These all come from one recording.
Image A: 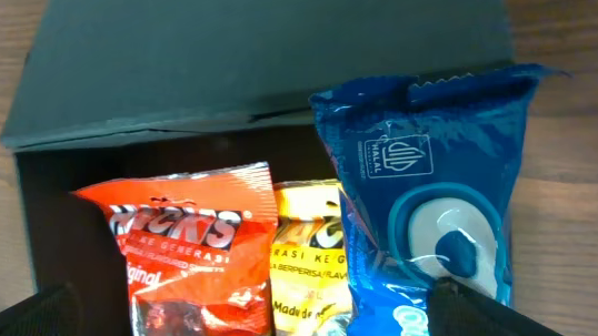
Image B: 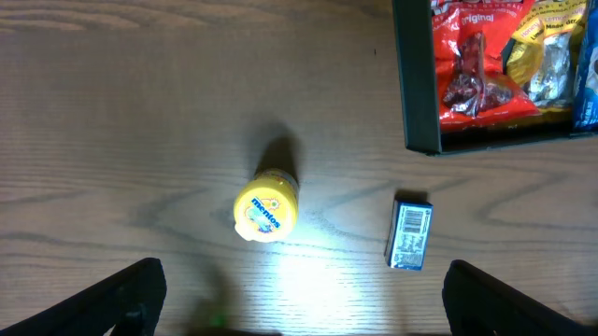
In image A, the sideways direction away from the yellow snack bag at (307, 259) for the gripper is left.
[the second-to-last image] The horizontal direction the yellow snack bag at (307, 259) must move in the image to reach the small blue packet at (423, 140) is right.
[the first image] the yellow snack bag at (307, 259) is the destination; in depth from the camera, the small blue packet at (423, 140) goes farther
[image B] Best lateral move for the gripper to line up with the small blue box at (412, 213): right.
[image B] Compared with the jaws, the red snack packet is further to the right in the image.
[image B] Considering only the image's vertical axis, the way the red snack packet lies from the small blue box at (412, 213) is up.
